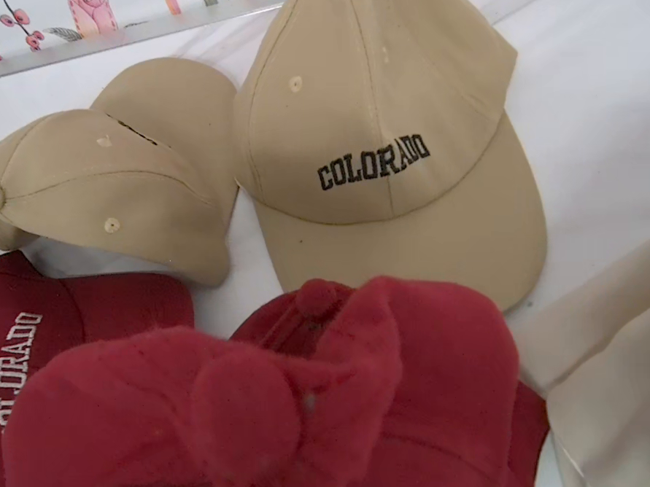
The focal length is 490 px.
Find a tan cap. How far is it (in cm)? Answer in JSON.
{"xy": [384, 171], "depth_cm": 28.1}
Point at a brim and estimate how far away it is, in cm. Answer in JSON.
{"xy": [471, 238], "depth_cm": 29.4}
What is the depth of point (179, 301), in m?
0.327
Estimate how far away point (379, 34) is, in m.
0.256
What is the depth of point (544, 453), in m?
0.252
